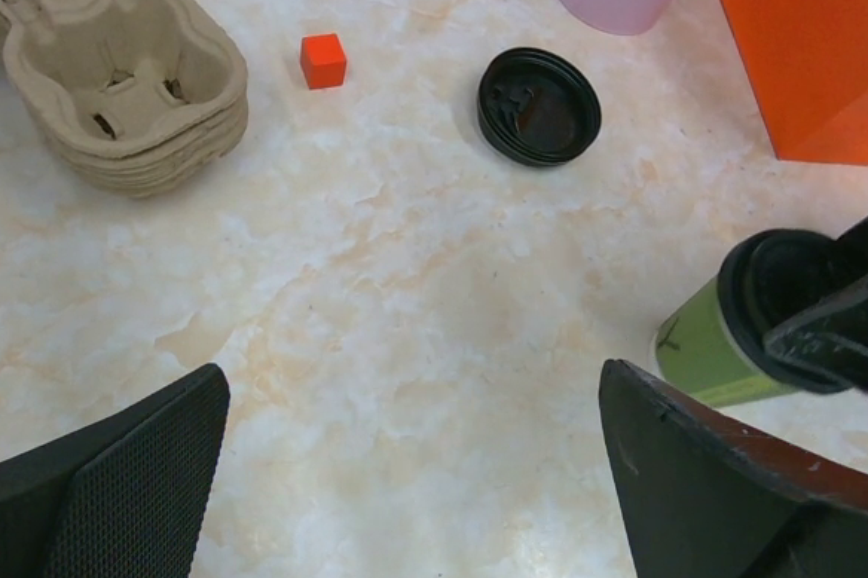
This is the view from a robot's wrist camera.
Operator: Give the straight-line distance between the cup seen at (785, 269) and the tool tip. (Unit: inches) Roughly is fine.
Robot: The gap is 10 inches.
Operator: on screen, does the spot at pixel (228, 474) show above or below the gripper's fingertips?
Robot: The spot at pixel (228, 474) appears below the gripper's fingertips in the camera image.
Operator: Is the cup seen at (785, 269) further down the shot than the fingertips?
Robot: No.
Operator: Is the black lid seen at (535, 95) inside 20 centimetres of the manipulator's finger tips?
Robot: No.
